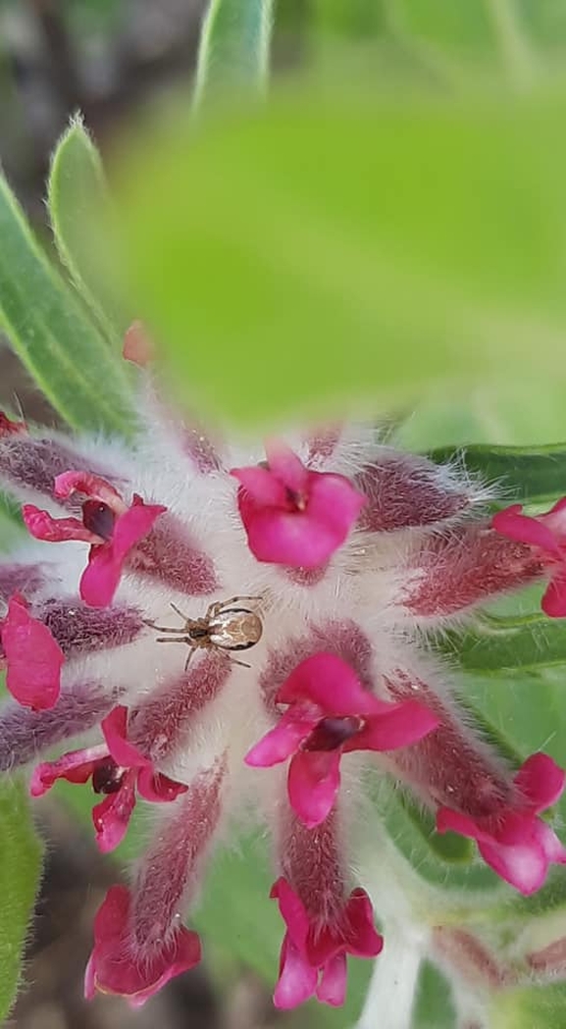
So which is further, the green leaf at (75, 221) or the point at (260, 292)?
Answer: green leaf at (75, 221)
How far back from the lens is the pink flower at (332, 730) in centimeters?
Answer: 13
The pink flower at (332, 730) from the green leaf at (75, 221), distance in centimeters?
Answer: 6
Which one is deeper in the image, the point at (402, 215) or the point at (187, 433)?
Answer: point at (187, 433)
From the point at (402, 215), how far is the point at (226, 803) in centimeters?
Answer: 9
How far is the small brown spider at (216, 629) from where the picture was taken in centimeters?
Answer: 15
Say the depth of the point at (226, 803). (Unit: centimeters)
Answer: 15
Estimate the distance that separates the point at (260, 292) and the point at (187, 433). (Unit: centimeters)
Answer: 8
